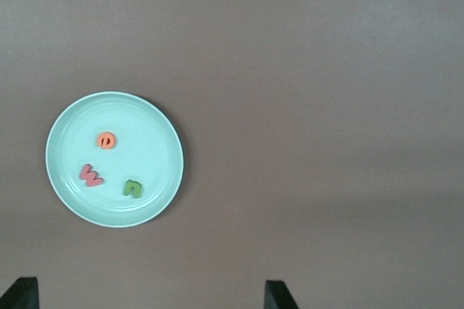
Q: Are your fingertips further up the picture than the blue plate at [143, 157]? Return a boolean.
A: false
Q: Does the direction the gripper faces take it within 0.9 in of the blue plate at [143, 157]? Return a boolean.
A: false
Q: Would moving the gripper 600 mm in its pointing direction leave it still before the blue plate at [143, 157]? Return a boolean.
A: false
